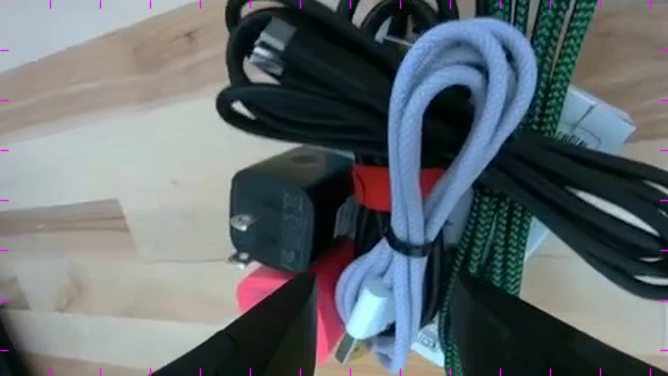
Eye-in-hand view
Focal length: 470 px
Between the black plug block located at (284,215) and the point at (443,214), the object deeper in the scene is the black plug block located at (284,215).
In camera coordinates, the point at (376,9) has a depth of 5 inches.
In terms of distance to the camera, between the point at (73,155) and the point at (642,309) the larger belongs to the point at (73,155).
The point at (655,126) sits 6 inches from the camera.
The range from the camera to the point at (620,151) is 6 inches.
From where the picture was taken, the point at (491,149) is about 4 inches away.
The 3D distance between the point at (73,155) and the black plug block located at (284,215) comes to 8 inches.
